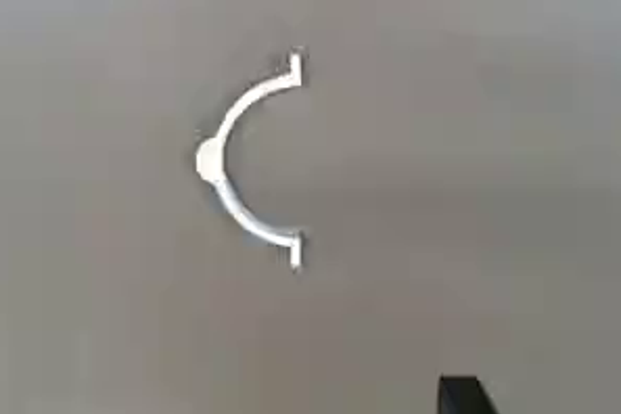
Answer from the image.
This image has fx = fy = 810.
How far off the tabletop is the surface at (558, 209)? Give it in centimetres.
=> 0.0
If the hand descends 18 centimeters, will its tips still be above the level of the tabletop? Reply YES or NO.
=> YES
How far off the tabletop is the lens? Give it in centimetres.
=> 57.7
